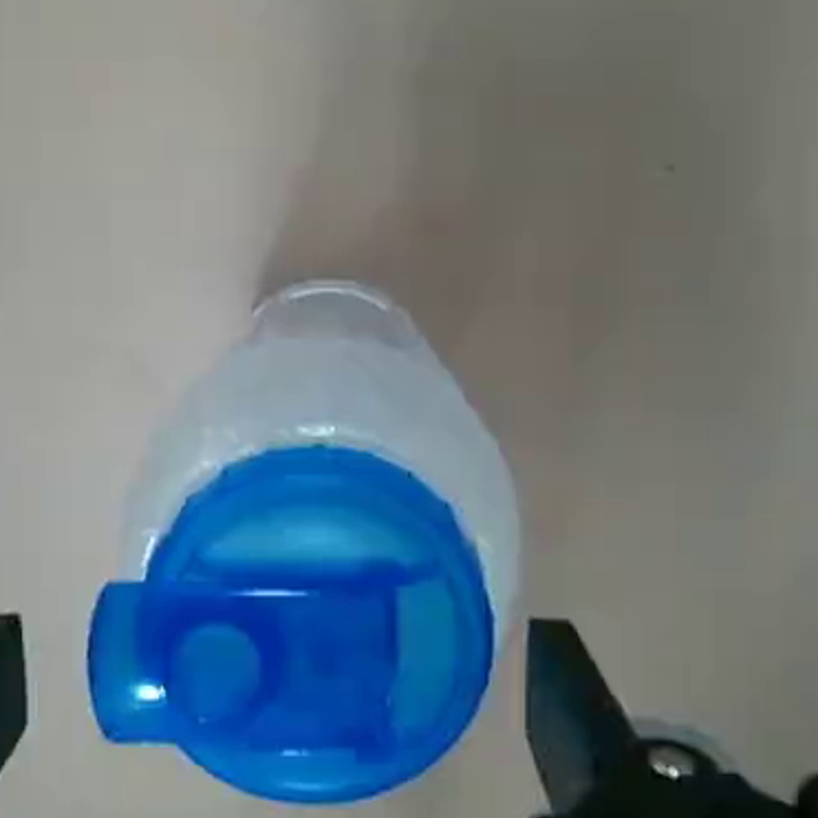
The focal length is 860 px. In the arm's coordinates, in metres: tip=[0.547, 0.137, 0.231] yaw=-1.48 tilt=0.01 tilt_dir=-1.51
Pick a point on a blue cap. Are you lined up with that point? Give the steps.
Blue cap: pixel (292, 644)
Going straight down, the gripper lands at: (280, 631)
Gap right in the picture ≈ 0.003 m
Gap up in the picture ≈ 0.008 m
Picture right, in the arm's axes = (cos(yaw), sin(yaw)) = (cos(-1.48), sin(-1.48)) = (0.091, -0.996)
Picture up, in the arm's axes = (-sin(yaw), cos(yaw)) = (0.996, 0.091)
Move = gap right × picture right + gap up × picture up = 0.003 × (0.091, -0.996) + 0.008 × (0.996, 0.091) = (0.008, -0.002) m
New position = tip + move = (0.547, 0.137) + (0.008, -0.002) = (0.555, 0.135) m
Distance to move = √(0.008² + (-0.002)²) = 0.008 m
Lined up (within 0.02 m)? 0.008 < 0.02, so yes
